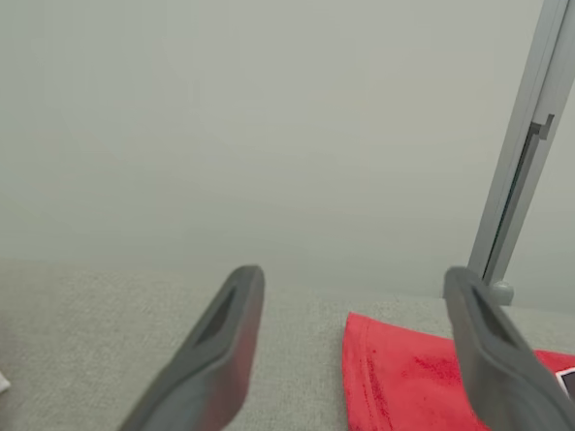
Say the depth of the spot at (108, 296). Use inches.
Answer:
15.2 in
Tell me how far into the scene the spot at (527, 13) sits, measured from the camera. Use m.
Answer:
0.556 m
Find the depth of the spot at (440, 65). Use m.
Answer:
0.594 m
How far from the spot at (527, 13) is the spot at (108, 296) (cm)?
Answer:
55.5 cm
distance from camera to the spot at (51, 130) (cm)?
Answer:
69.6 cm
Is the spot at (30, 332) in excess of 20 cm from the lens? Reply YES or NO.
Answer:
YES
